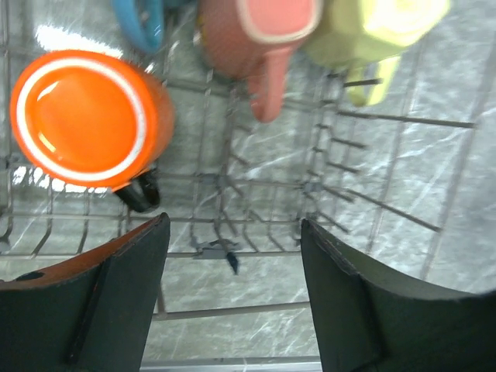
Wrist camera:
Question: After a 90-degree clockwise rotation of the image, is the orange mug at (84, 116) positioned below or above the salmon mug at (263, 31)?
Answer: above

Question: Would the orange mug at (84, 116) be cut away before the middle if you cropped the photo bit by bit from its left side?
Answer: yes

